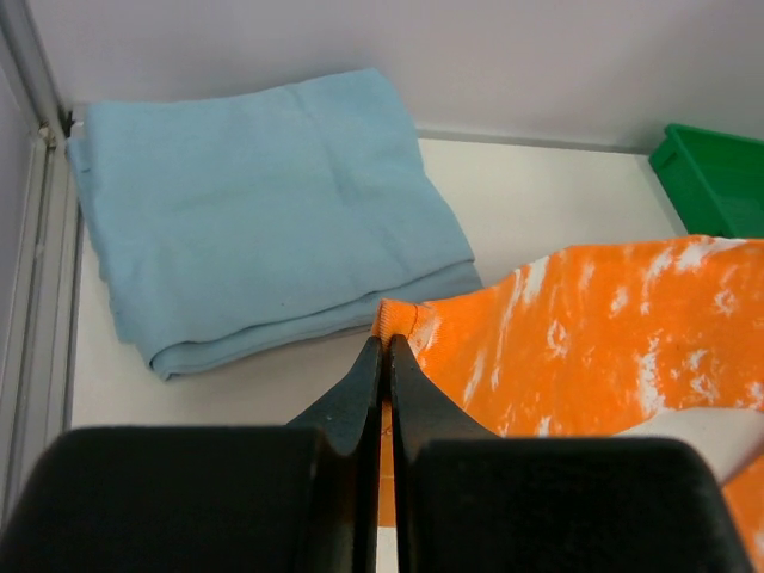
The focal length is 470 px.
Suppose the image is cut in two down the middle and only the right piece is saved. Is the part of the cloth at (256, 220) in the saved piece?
No

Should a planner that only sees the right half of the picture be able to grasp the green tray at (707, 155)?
Yes

